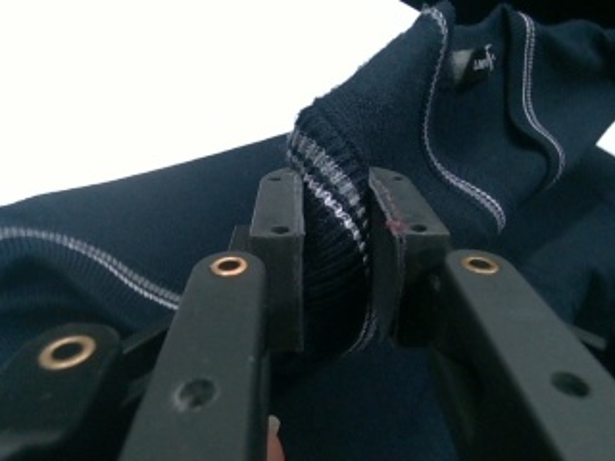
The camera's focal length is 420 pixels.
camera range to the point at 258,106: 33.3cm
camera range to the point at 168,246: 20.7cm
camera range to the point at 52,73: 29.9cm
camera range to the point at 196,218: 22.4cm
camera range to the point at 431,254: 8.7cm
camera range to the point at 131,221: 20.9cm
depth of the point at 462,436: 6.9cm
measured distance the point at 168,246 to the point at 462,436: 16.9cm
